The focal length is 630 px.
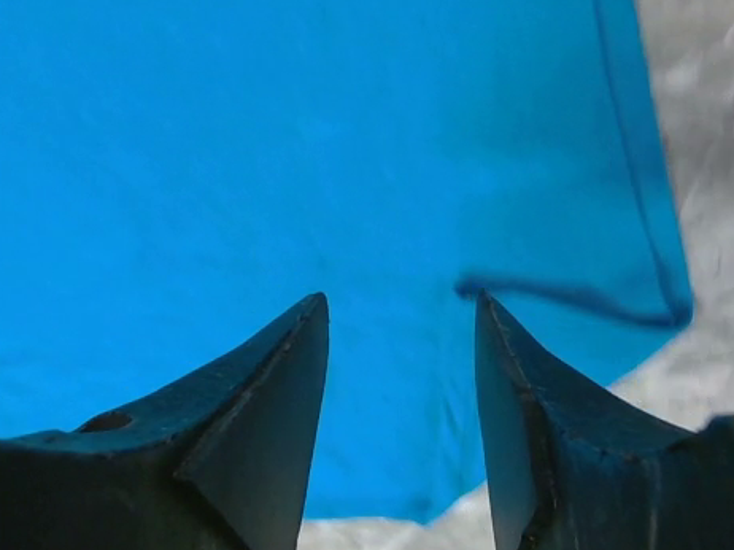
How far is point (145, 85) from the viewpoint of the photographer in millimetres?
212

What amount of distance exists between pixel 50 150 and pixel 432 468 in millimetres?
191

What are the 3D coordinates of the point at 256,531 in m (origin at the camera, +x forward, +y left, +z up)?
(0.093, 0.016, -0.037)

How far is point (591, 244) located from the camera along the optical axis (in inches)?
7.56

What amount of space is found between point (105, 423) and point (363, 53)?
13.8 centimetres

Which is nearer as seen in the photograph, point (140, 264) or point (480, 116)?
point (480, 116)

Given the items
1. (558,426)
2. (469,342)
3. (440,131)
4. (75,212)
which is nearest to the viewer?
(558,426)

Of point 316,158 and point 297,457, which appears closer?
point 297,457

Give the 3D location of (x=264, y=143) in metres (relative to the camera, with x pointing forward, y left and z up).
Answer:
(0.209, 0.034, 0.044)

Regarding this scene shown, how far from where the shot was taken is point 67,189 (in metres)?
0.243

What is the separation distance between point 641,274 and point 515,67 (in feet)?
0.251

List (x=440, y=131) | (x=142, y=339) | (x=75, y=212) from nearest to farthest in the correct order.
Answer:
(x=440, y=131) < (x=75, y=212) < (x=142, y=339)

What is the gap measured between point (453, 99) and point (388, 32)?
1.07 inches

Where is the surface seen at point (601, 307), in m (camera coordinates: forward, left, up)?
(0.202, -0.077, -0.011)

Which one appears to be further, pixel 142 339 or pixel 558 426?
pixel 142 339

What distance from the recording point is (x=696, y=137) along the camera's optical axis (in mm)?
167

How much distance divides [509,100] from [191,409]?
13.3 cm

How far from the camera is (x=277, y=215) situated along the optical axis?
0.221 m

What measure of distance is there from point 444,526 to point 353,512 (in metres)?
0.041

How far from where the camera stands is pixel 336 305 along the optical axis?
0.232 meters

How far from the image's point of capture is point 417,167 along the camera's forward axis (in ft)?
0.647

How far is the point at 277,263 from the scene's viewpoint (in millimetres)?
231

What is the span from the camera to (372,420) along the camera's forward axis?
0.254 meters
